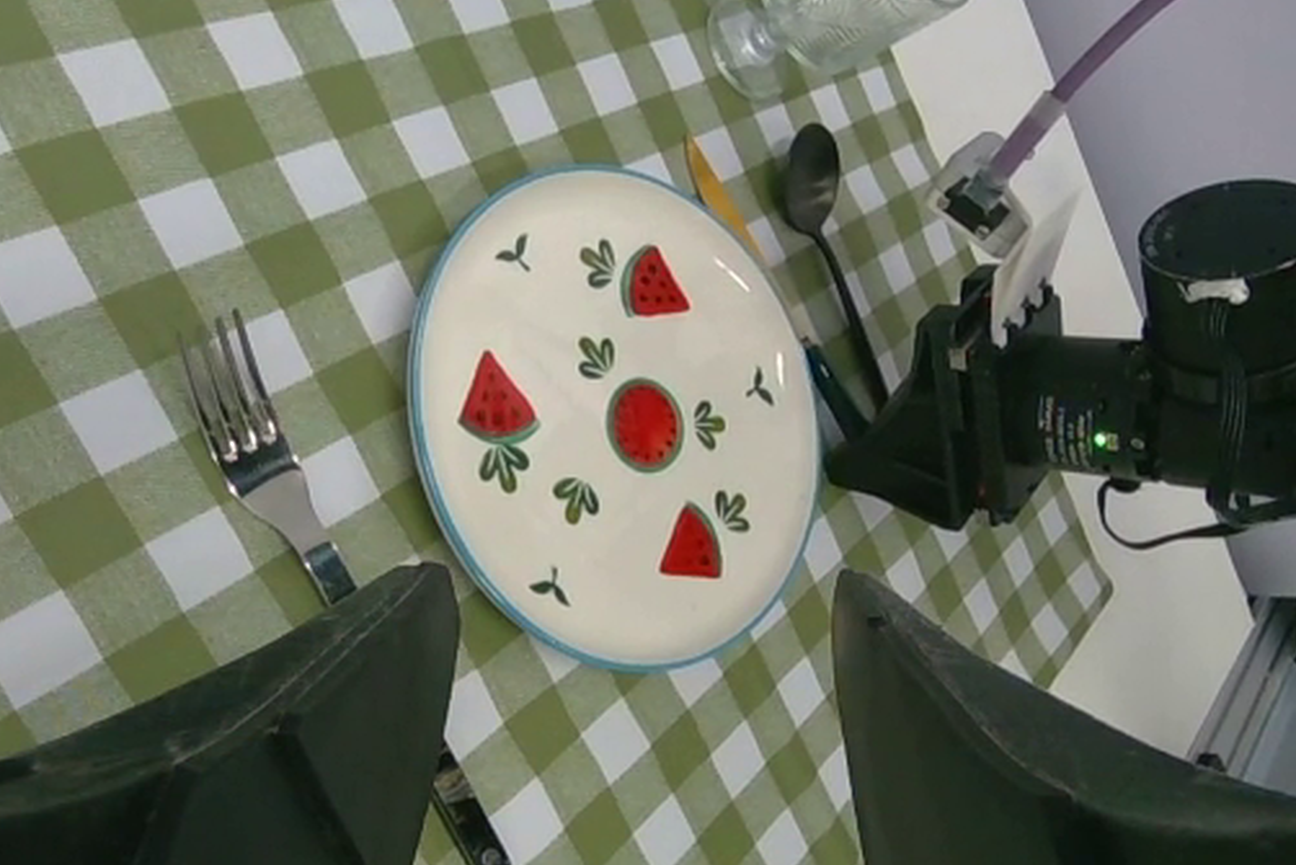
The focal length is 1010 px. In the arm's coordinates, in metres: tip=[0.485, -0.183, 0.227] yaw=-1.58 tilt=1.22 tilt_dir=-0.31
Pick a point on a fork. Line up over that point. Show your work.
Fork: at (238, 422)
Going straight down, the gripper lands at: (220, 637)
Offset right in the picture ≈ -0.003 m
Offset up in the picture ≈ 0.068 m
Picture right, in the arm's axes = (cos(yaw), sin(yaw)) = (cos(-1.58), sin(-1.58)) = (-0.009, -1.000)
Picture up, in the arm's axes = (-sin(yaw), cos(yaw)) = (1.000, -0.009)
Move = offset right · picture right + offset up · picture up = -0.003 · (-0.009, -1.000) + 0.068 · (1.000, -0.009) = (0.068, 0.002) m
Target = tip + move = (0.485, -0.183) + (0.068, 0.002) = (0.553, -0.181) m
Distance to move = √(0.068² + 0.002²) = 0.068 m
Lined up before the move (within 0.02 m)? 0.068 ≥ 0.02, so no
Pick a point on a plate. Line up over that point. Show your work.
Plate: at (613, 409)
Going straight down, the gripper lands at: (220, 637)
Offset right in the picture ≈ 0.142 m
Offset up in the picture ≈ 0.099 m
Picture right, in the arm's axes = (cos(yaw), sin(yaw)) = (cos(-1.58), sin(-1.58)) = (-0.009, -1.000)
Picture up, in the arm's axes = (-sin(yaw), cos(yaw)) = (1.000, -0.009)
Move = offset right · picture right + offset up · picture up = 0.142 · (-0.009, -1.000) + 0.099 · (1.000, -0.009) = (0.098, -0.143) m
Target = tip + move = (0.485, -0.183) + (0.098, -0.143) = (0.583, -0.326) m
Distance to move = √(0.098² + (-0.143)²) = 0.173 m
Lined up before the move (within 0.02 m)? 0.173 ≥ 0.02, so no
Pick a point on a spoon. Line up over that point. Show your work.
Spoon: at (811, 158)
Going straight down, the gripper lands at: (220, 637)
Offset right in the picture ≈ 0.253 m
Offset up in the picture ≈ 0.249 m
Picture right, in the arm's axes = (cos(yaw), sin(yaw)) = (cos(-1.58), sin(-1.58)) = (-0.009, -1.000)
Picture up, in the arm's axes = (-sin(yaw), cos(yaw)) = (1.000, -0.009)
Move = offset right · picture right + offset up · picture up = 0.253 · (-0.009, -1.000) + 0.249 · (1.000, -0.009) = (0.247, -0.255) m
Target = tip + move = (0.485, -0.183) + (0.247, -0.255) = (0.732, -0.438) m
Distance to move = √(0.247² + (-0.255)²) = 0.355 m
Lined up before the move (within 0.02 m)? 0.355 ≥ 0.02, so no
